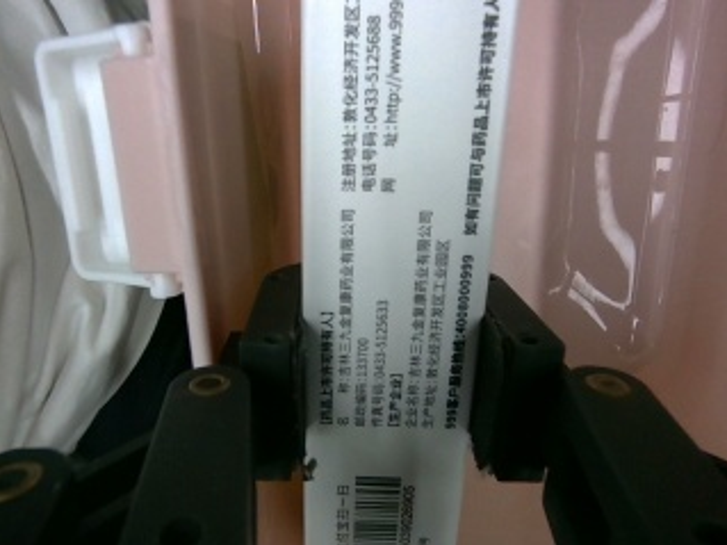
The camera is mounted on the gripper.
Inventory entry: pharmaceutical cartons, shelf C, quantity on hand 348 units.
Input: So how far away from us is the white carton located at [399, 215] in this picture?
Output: 7.6 centimeters.
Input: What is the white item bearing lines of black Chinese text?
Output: A medicine box
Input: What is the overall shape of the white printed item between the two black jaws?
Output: Long and rectangular
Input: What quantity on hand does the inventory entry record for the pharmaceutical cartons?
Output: 348 units
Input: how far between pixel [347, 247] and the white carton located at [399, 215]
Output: 0.9 centimeters.
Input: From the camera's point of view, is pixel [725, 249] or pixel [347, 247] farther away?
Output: Pixel [725, 249].
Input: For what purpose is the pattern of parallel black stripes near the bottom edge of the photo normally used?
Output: Scanning to identify a product
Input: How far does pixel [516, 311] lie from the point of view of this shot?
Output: 8.5 centimeters.
